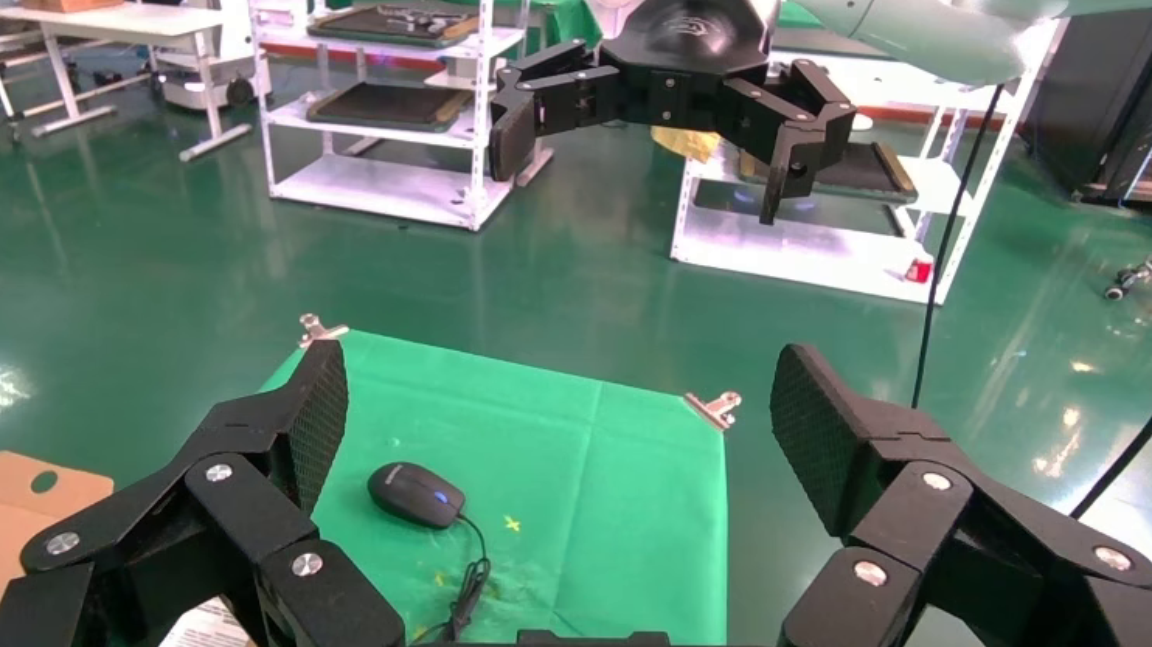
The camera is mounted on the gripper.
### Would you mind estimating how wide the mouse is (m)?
I'd put it at 0.053 metres.

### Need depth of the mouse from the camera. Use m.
0.687 metres.

